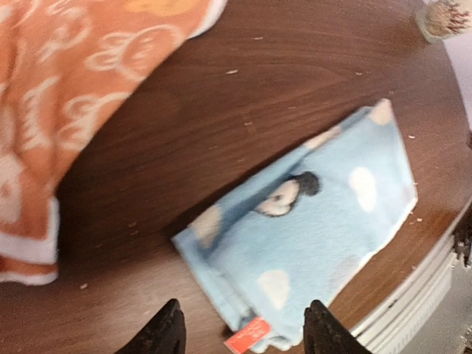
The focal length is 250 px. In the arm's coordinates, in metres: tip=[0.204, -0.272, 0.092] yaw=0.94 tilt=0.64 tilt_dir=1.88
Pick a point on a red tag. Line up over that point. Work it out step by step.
Red tag: at (258, 328)
Spot straight below the gripper: (203, 271)
Offset right in the image ~ 0.041 m
Offset up in the image ~ -0.051 m
Image right, in the arm's axes = (cos(yaw), sin(yaw)) = (cos(0.94), sin(0.94)) = (0.590, 0.808)
Image up, in the arm's axes = (-sin(yaw), cos(yaw)) = (-0.808, 0.590)
Move = offset right * image right + offset up * image up = 0.041 * (0.590, 0.808) + (-0.051) * (-0.808, 0.590) = (0.065, 0.003) m
Goal = tip + move = (0.204, -0.272) + (0.065, 0.003) = (0.269, -0.269) m
Distance to move = sqrt(0.065**2 + 0.003**2) = 0.065 m
Lined up before the move (within 0.02 m)? 0.065 >= 0.02, so no
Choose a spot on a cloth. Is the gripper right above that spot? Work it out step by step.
Cloth: at (282, 243)
Spot straight below the gripper: (203, 271)
Offset right in the image ~ 0.057 m
Offset up in the image ~ 0.017 m
Image right, in the arm's axes = (cos(yaw), sin(yaw)) = (cos(0.94), sin(0.94)) = (0.590, 0.808)
Image up, in the arm's axes = (-sin(yaw), cos(yaw)) = (-0.808, 0.590)
Move = offset right * image right + offset up * image up = 0.057 * (0.590, 0.808) + 0.017 * (-0.808, 0.590) = (0.020, 0.056) m
Goal = tip + move = (0.204, -0.272) + (0.020, 0.056) = (0.224, -0.216) m
Distance to move = sqrt(0.020**2 + 0.056**2) = 0.059 m
Lined up (within 0.02 m)? 0.059 >= 0.02, so no
